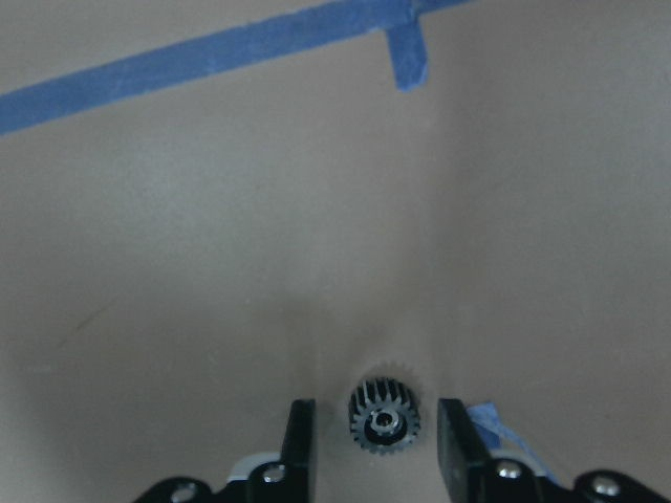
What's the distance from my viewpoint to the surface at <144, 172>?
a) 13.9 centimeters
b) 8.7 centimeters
a) 13.9 centimeters
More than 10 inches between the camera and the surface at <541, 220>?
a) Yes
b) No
b) No
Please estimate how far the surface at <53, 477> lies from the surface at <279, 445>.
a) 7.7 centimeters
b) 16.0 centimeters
a) 7.7 centimeters
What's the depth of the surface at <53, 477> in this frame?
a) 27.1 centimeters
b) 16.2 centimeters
b) 16.2 centimeters
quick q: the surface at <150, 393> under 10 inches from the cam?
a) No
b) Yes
b) Yes
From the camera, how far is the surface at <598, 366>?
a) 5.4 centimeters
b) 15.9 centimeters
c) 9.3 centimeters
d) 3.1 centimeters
b) 15.9 centimeters
